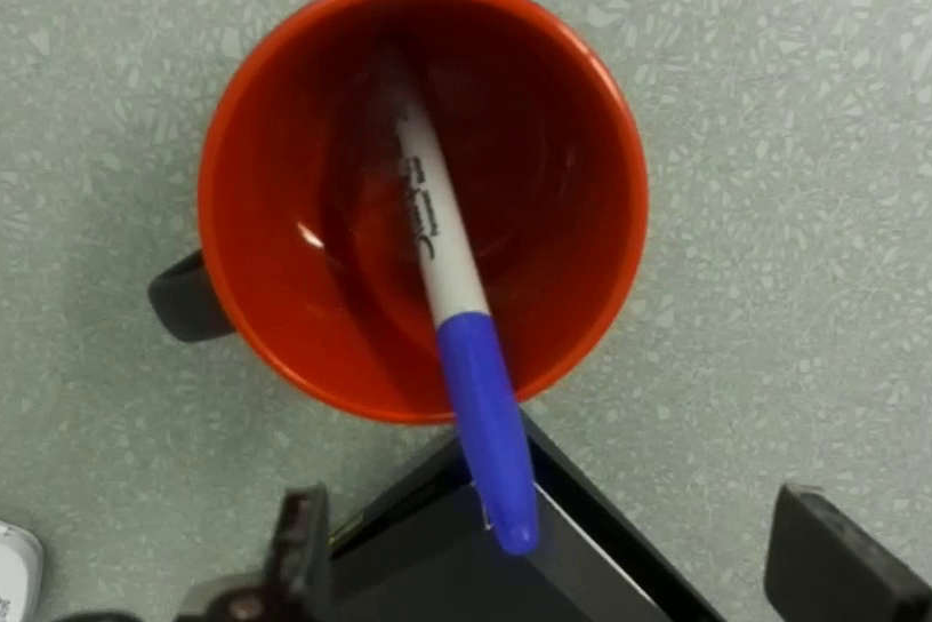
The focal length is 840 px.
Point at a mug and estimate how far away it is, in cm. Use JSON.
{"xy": [290, 218], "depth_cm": 22.0}
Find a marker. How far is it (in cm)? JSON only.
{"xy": [481, 377], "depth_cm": 17.0}
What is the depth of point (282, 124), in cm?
19.4
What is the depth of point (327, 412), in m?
0.28
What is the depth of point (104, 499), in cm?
30.8
